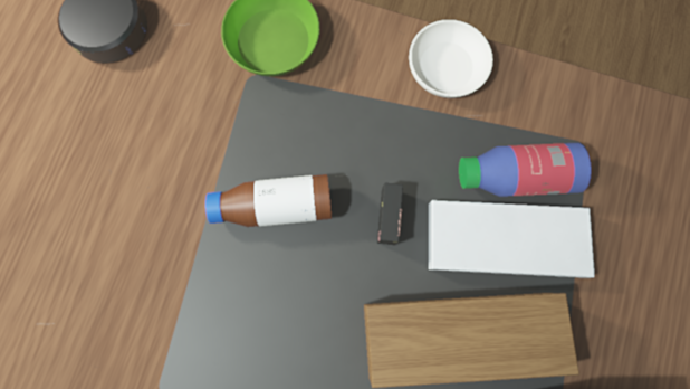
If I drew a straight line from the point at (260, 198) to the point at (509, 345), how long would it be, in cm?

25.3 cm

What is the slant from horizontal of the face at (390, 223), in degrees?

0 deg

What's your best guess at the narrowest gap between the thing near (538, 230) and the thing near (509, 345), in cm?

1.6 cm

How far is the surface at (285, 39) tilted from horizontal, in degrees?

0 deg

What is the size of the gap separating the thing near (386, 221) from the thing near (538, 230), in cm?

3.1 cm

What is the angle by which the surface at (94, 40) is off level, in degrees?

1 deg

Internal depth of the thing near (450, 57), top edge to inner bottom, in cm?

2.1 cm

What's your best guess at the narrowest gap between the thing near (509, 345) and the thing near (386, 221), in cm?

5.4 cm

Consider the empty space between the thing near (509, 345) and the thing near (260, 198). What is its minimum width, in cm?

8.5 cm

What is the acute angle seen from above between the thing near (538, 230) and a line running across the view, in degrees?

3 deg

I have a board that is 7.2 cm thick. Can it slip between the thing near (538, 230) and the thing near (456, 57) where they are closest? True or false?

true

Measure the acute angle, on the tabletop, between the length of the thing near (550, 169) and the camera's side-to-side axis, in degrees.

3 deg

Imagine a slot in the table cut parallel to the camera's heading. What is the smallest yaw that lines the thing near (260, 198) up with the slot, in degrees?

80 deg

